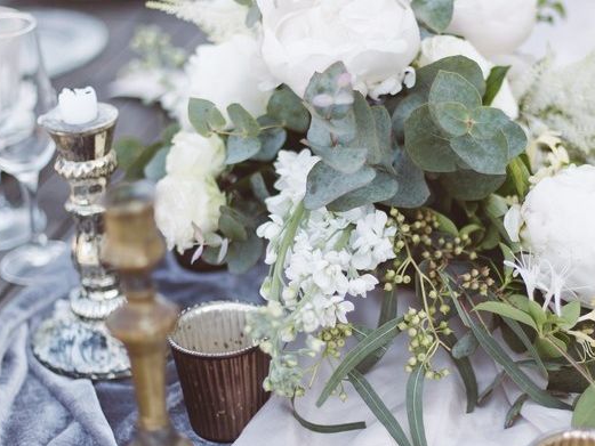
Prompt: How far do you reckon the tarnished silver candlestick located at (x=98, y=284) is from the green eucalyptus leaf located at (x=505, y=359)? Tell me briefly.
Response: 27.7 centimetres or so.

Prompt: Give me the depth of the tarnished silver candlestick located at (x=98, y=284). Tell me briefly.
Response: Looks like 107.0 centimetres.

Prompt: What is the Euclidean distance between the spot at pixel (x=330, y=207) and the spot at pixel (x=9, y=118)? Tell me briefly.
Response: Roughly 34.3 centimetres.

